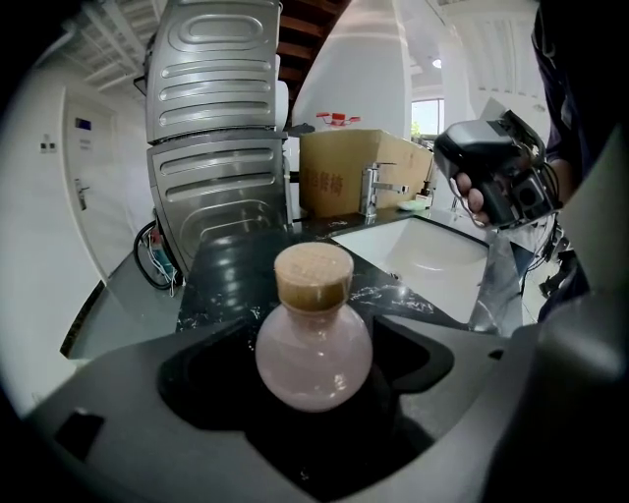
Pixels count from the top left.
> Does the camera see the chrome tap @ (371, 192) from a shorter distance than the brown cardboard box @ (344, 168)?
Yes.
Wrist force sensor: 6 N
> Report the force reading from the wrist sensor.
6 N
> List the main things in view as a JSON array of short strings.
["pink bottle with a wooden stopper", "cardboard box", "chrome faucet", "white sink", "dark countertop", "ribbed metal panels", "white door", "hand holding a dark device"]
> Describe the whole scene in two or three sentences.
A wide fisheye view shows a rounded pink bottle with a wooden stopper in front of a dark countertop with a white sink and chrome faucet. Behind it are a large cardboard box and two stacked grey metal panels with raised ribs, with a white door off to the left. On the right, a person's hand holds a dark handheld device.
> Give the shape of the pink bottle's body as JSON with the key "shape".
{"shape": "round"}
